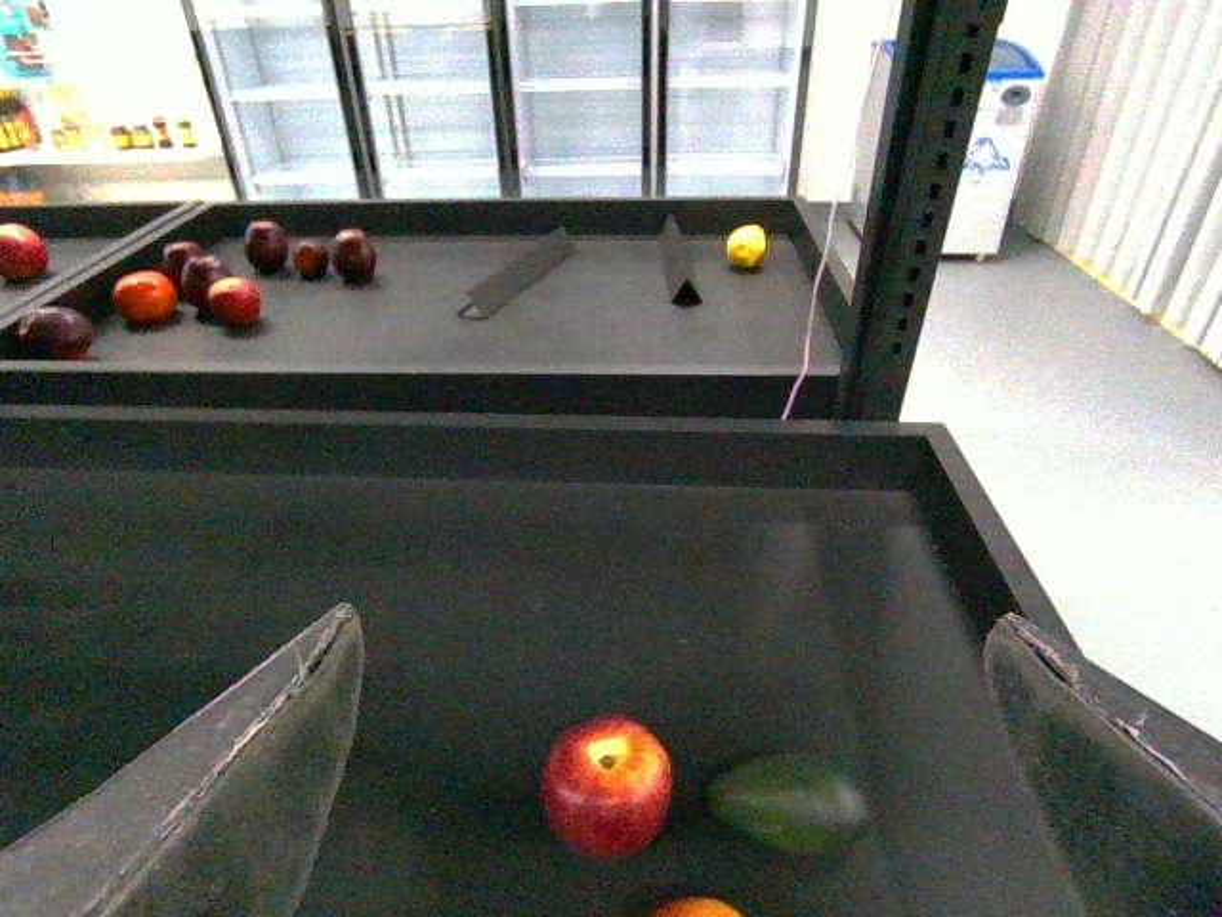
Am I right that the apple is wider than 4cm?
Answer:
yes
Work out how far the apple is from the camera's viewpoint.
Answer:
44.8cm
